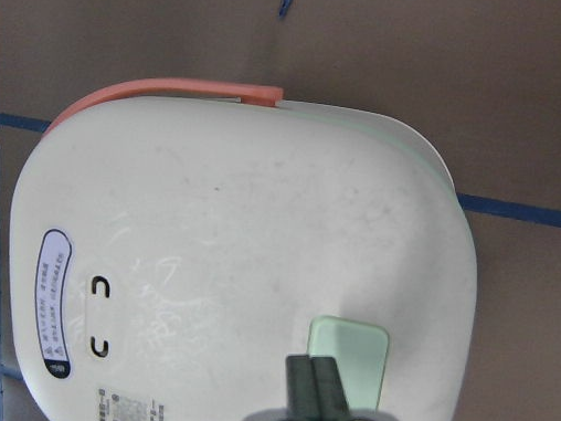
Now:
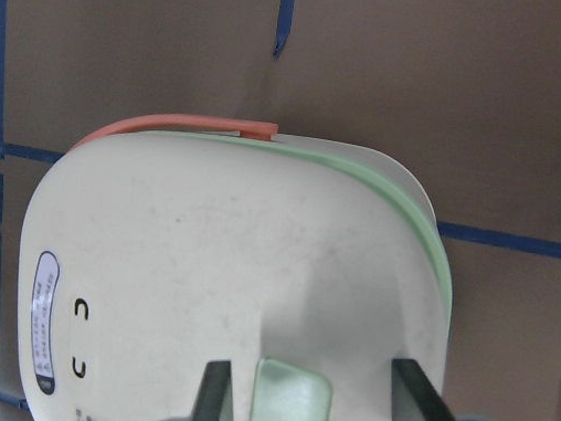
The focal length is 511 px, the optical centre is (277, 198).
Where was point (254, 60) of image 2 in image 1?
[258, 19]
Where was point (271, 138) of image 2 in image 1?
[275, 104]
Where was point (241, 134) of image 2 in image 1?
[242, 100]
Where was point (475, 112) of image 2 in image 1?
[499, 74]
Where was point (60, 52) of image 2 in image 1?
[52, 14]
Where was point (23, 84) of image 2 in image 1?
[15, 49]
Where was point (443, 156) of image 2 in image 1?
[463, 123]
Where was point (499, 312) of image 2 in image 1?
[520, 289]
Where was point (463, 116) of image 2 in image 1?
[486, 79]
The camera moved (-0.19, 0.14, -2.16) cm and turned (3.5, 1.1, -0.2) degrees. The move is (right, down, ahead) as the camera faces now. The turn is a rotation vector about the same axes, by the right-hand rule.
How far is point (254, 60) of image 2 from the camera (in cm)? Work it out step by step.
In image 1: (258, 19)
Lens distortion: small
Without the rotation = (258, 19) rotated by (-3.5, -1.1, 0.2) degrees = (249, 53)
Shift in y = 53 − 60 = -7 px, too small to triangulate
Depth ≈ 36.5 cm
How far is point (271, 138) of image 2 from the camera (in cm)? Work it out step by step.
In image 1: (275, 104)
Lens distortion: small
Without the rotation = (275, 104) rotated by (-3.5, -1.1, 0.2) degrees = (266, 136)
Shift in x = 266 − 271 = -5 px, too small to triangulate
Depth ≈ 23.3 cm
